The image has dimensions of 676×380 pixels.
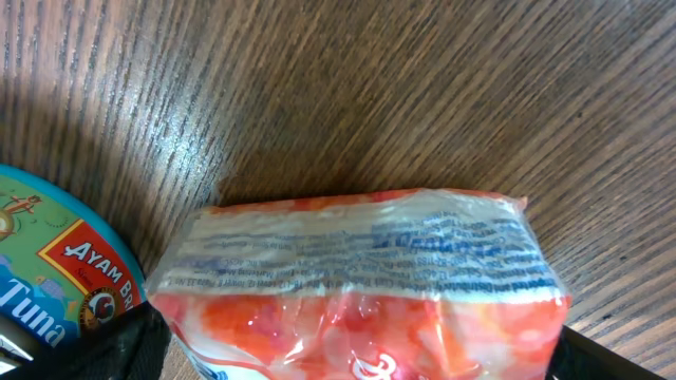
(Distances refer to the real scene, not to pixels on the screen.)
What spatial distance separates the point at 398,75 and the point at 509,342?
0.054 m

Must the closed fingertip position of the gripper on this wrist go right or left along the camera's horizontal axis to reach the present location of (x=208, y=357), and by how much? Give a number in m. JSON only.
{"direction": "left", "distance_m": 0.024}

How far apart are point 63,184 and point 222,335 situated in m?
0.064

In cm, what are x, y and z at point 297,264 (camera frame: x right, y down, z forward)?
(-0.7, 1.5, 6.8)

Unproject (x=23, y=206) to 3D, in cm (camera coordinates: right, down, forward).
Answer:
(-7.2, 0.4, 7.9)

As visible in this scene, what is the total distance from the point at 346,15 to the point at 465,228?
0.156ft

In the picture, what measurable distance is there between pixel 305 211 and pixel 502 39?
2.06 inches

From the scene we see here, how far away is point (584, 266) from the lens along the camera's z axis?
87 millimetres

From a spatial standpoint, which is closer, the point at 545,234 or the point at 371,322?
the point at 371,322

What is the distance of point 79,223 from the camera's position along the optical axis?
8.5cm

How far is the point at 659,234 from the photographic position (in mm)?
79

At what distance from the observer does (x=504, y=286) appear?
2.45 inches

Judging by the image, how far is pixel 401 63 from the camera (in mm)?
66

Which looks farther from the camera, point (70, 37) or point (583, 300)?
point (583, 300)

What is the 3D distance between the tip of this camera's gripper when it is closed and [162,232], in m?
0.054

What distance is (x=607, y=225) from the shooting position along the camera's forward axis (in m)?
0.080

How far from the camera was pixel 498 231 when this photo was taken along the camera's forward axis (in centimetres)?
7.0

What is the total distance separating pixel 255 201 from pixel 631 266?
0.096 m

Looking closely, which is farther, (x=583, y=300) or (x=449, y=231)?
(x=583, y=300)

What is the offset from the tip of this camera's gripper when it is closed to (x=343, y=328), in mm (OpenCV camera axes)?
(2, -9, -32)

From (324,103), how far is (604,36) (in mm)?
52

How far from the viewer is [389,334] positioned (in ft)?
0.201

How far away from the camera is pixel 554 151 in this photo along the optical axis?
7.2 cm

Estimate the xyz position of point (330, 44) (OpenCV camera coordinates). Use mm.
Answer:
(-1, -28, 66)
